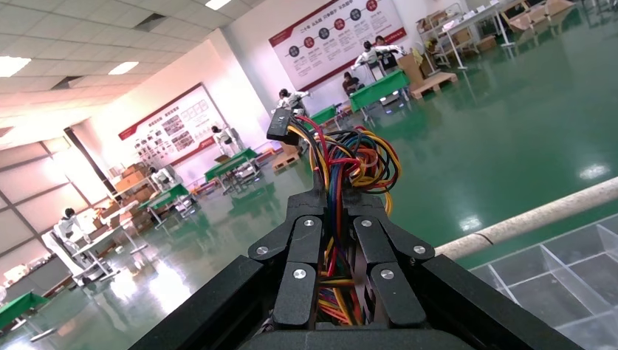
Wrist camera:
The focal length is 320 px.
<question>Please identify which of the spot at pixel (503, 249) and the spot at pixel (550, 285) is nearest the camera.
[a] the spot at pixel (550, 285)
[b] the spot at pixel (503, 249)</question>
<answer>[a]</answer>
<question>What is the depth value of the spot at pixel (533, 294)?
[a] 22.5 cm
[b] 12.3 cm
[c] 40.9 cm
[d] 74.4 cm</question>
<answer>[c]</answer>
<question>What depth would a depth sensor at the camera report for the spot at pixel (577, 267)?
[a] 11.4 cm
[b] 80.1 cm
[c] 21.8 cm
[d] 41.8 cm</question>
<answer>[d]</answer>
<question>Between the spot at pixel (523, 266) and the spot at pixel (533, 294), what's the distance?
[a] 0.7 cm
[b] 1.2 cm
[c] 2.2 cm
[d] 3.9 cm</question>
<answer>[d]</answer>
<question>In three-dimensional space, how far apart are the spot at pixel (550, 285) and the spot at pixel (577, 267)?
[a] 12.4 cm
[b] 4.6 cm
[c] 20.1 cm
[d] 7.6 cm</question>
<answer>[b]</answer>
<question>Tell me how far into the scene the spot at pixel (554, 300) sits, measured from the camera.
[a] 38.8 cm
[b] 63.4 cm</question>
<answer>[a]</answer>
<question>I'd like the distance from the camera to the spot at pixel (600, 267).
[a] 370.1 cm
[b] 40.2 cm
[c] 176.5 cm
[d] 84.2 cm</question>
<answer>[b]</answer>
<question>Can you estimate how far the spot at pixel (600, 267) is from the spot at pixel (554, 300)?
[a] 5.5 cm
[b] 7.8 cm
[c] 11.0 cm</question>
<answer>[b]</answer>
